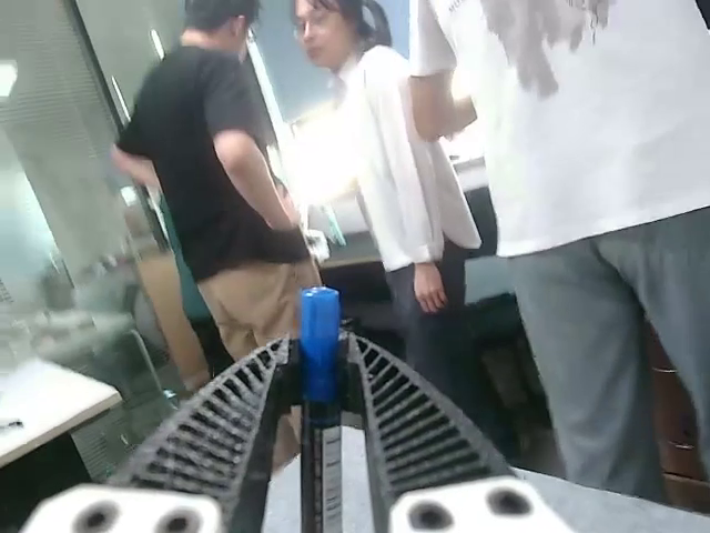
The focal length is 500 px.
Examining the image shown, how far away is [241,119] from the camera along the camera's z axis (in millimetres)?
980

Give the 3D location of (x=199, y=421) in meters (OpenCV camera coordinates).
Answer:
(-0.028, 0.030, 0.095)

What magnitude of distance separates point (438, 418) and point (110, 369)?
257.0 cm

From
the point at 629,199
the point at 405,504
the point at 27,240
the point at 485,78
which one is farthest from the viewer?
the point at 27,240

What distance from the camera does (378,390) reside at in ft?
0.352

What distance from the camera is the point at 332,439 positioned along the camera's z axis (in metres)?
0.130

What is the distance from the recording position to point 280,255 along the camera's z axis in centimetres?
116.1

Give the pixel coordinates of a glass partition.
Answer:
(44, 167)

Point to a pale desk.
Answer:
[44, 405]

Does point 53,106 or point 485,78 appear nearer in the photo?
point 485,78

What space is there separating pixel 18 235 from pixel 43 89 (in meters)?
0.689

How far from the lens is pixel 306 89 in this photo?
2426mm

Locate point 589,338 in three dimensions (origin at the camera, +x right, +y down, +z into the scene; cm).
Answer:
(34.2, 11.0, 72.1)

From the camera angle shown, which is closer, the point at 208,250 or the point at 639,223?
the point at 639,223

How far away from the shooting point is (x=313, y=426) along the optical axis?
0.129 m

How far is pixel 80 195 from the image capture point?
7.784 feet

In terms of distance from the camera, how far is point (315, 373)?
129mm

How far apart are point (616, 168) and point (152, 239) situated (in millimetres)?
2371

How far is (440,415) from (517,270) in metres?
0.707
